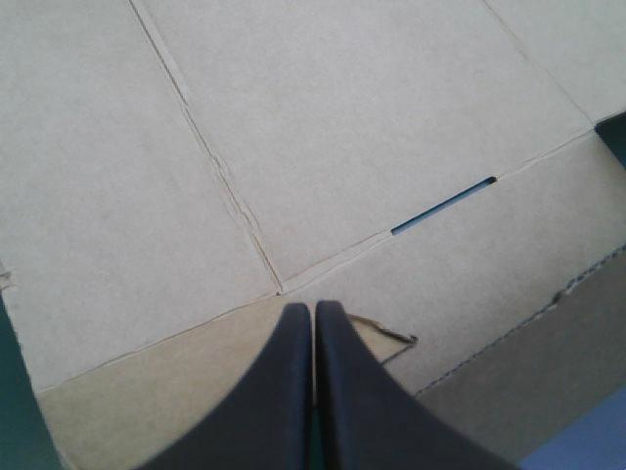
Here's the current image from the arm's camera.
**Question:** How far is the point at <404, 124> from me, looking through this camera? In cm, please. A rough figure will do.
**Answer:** Close to 25 centimetres.

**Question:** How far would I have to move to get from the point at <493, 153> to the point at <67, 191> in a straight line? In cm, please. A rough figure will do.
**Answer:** The distance is about 21 centimetres.

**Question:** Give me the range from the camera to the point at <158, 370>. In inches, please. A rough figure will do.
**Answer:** That's 8 inches.

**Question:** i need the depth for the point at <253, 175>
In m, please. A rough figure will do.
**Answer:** Roughly 0.24 metres from the viewpoint.

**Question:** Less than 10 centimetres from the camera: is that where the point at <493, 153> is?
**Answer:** no

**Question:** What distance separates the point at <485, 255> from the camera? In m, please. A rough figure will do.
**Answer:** Estimated at 0.23 metres.

